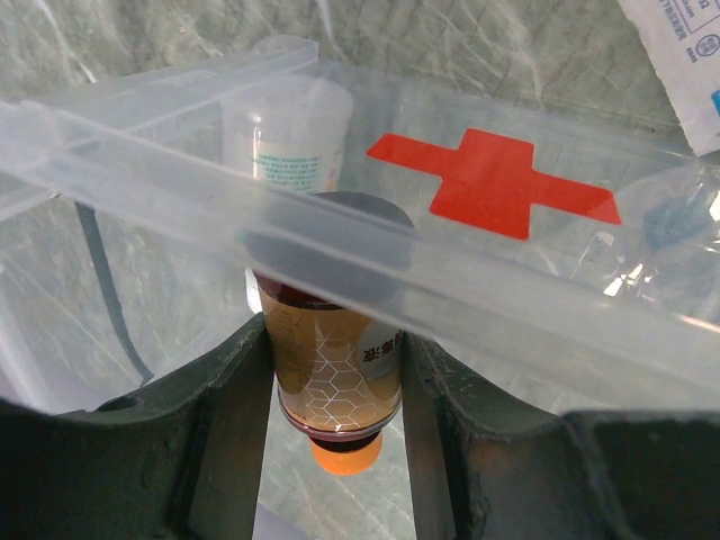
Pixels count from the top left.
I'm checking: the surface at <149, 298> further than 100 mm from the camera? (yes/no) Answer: yes
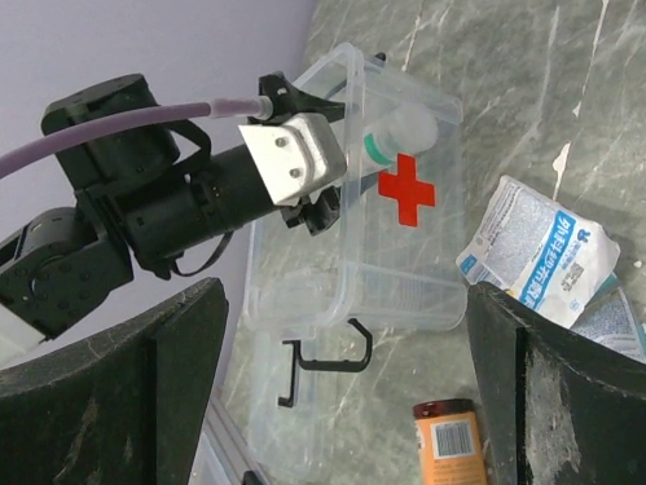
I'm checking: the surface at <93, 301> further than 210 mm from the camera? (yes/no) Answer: yes
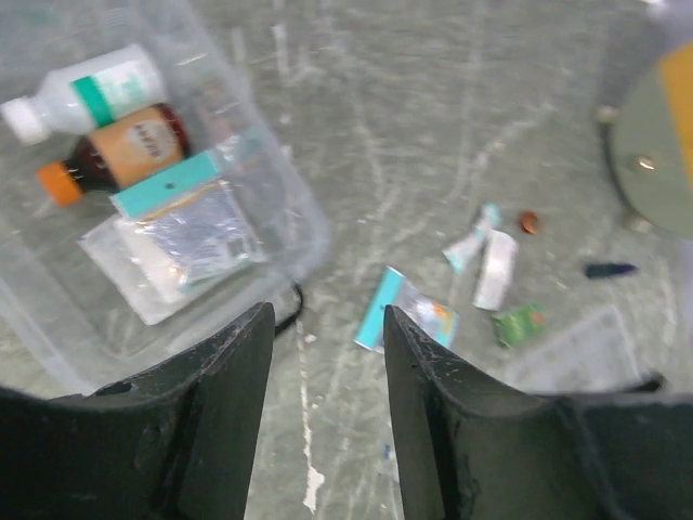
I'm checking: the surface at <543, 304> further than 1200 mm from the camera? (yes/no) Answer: no
